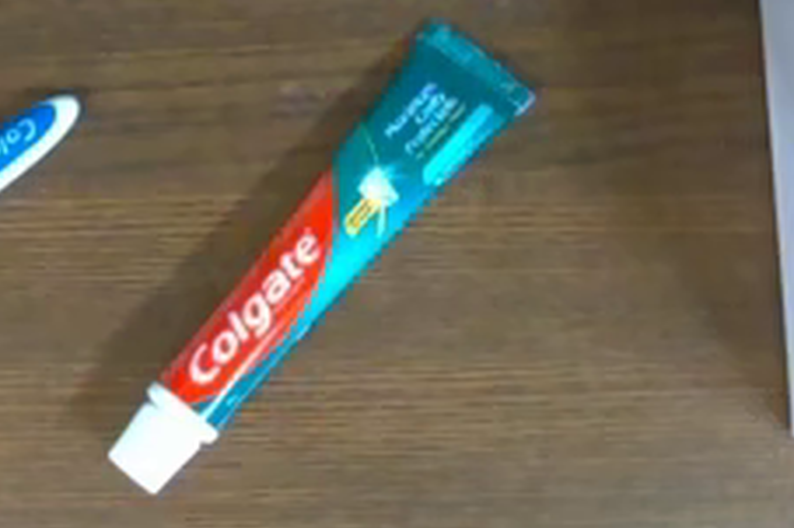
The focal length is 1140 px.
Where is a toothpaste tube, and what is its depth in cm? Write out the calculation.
Location: (452, 103)
Edge pixels: (110, 458), (485, 57)
Span in pixels = sqrt((485 - 110)**2 + (458 - 57)**2) = 549 px
True span ~ 14.4 cm
Depth = focal length * true span / span in pixels = 1140 * 14.4 / 549 = 29.9 cm
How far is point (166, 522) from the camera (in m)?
0.30
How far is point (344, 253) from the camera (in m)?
0.29
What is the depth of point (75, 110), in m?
0.29
